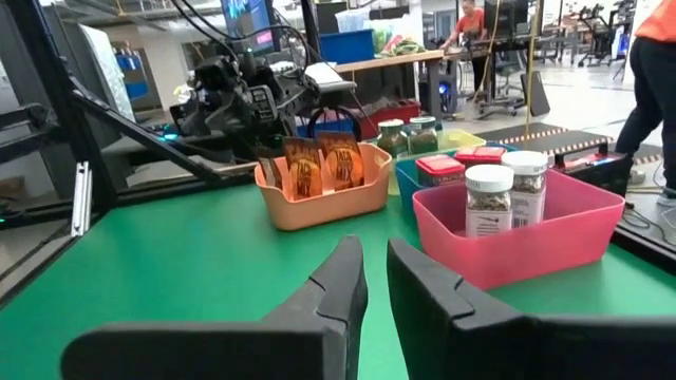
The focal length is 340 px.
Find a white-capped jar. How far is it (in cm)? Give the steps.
Pixel: (489, 178)
Edges: (467, 201), (510, 201)
Size in pixels = 510 - 467 = 43 px
Real size ~ 4.0 cm
Depth = focal length * real size / size in pixels = 340 * 4.0 / 43 = 31.6 cm
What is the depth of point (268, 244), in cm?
49.2
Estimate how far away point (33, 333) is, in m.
0.372
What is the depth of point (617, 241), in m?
0.381
